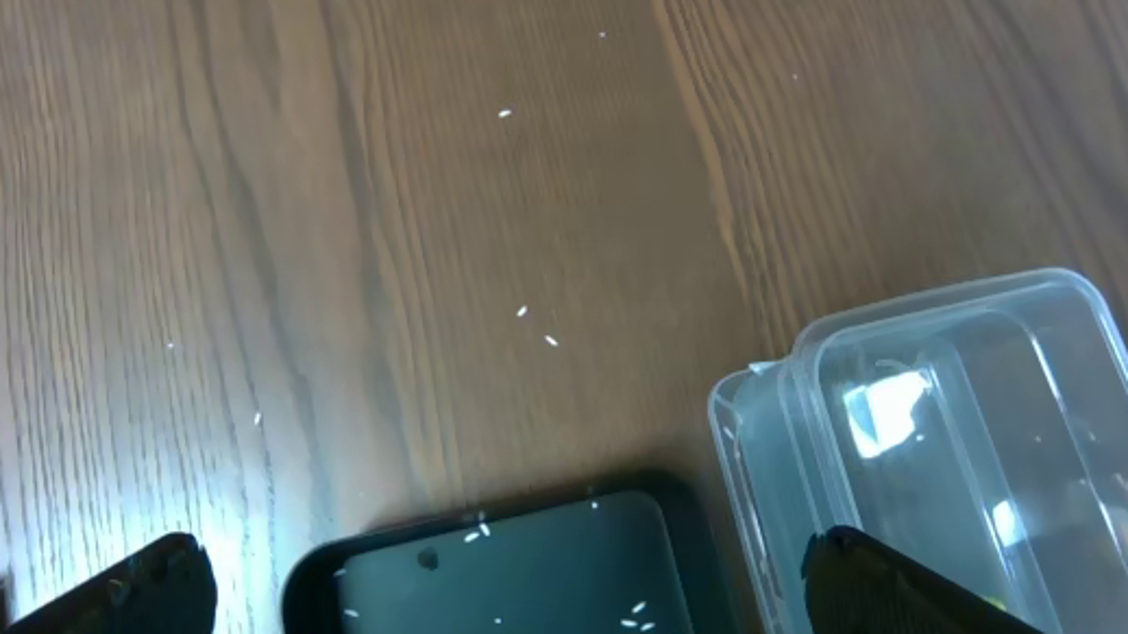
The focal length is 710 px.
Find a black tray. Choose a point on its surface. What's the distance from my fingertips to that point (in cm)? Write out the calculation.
Where the fingertips would meet: at (497, 570), depth ≈ 9.5 cm
Black tray: at (510, 582), depth ≈ 33.1 cm
Forward = object depth - fingertip depth = 33.1 - 9.5 = 23.6 cm
Right of the fingertips ≈ 0.4 cm
Down from the fingertips ≈ 8.9 cm
Straight-line distance = √(forward² + right² + down²) = √(23.6² + 0.4² + 8.9²) = 25.2 cm
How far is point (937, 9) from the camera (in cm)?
42.2
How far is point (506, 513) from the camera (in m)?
0.339
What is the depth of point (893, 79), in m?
0.409
